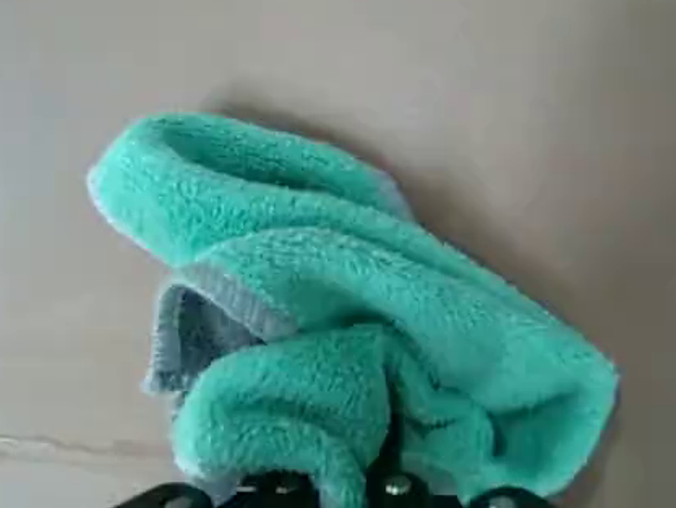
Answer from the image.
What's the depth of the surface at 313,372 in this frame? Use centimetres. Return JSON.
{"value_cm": 12}

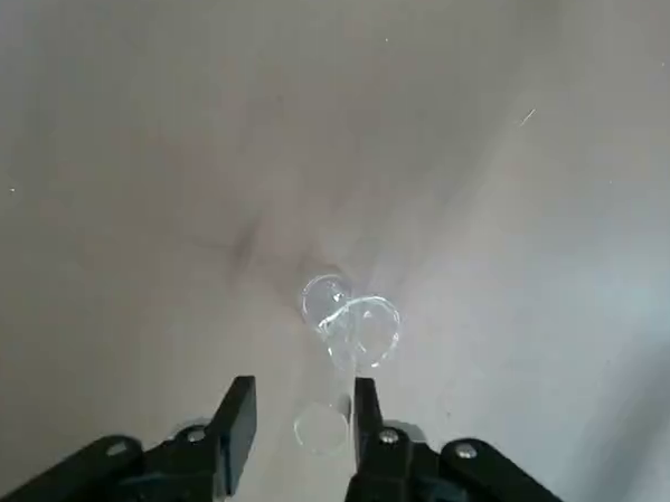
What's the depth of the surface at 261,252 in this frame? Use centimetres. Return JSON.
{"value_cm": 28}

